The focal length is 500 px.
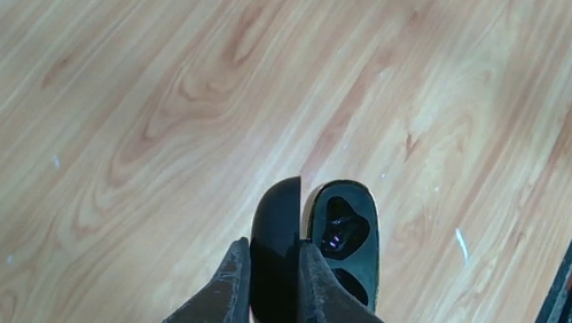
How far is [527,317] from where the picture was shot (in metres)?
0.448

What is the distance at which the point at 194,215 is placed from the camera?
33.8cm

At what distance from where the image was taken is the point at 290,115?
374 mm

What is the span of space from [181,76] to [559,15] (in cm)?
38.7

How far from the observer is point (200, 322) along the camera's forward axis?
0.086 metres

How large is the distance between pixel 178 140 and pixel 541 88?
1.159 ft

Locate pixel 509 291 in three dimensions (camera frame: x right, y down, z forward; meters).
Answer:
(0.202, 0.118, 0.442)

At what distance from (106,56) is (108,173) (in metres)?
0.076

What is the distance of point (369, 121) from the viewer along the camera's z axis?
0.401 metres

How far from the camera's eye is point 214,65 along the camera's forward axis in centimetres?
35.5

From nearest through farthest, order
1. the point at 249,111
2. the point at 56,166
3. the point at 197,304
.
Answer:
the point at 197,304 < the point at 56,166 < the point at 249,111

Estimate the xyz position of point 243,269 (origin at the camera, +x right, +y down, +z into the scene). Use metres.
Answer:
(-0.010, 0.026, 0.119)

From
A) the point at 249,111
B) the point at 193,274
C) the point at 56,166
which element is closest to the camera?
the point at 56,166

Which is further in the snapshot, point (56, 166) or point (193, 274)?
point (193, 274)

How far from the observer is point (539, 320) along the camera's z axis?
45.4 centimetres

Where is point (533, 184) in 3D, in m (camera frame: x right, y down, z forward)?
(0.232, 0.022, 0.465)

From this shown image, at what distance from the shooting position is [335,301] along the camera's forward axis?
0.099 m

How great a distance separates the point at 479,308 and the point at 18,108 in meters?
0.391

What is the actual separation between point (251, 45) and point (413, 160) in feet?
0.532

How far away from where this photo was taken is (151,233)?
32.6 cm

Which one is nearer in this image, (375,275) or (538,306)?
(375,275)

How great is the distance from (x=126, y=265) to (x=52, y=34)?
153 mm

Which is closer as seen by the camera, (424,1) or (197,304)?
(197,304)
